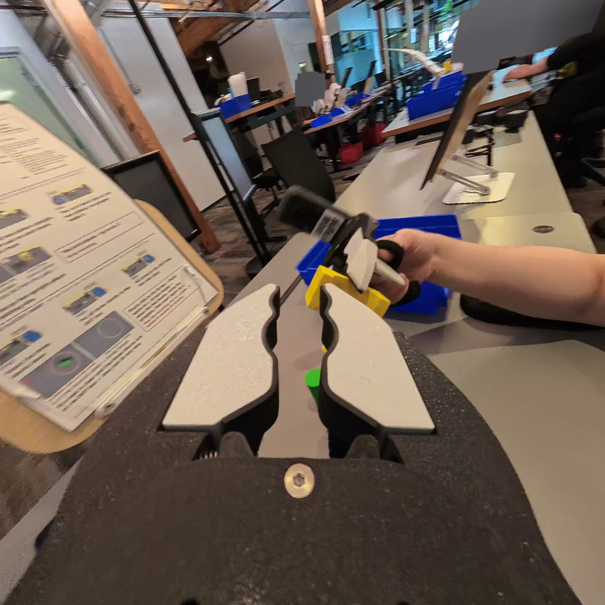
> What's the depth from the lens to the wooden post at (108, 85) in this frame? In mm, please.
It's roughly 2184 mm from the lens.
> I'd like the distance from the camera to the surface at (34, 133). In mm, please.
Close to 389 mm.
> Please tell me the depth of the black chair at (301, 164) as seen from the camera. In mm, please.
Estimated at 1463 mm.
